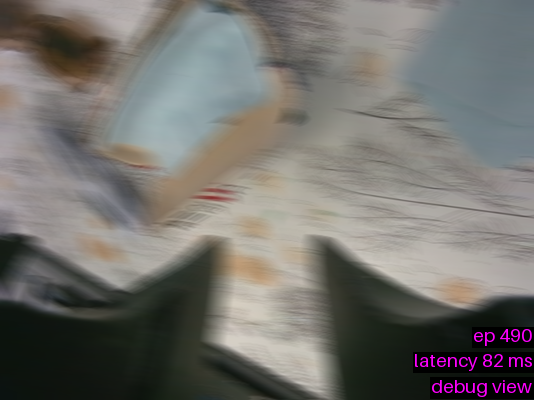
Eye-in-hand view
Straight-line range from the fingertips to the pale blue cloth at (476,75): 119 mm.
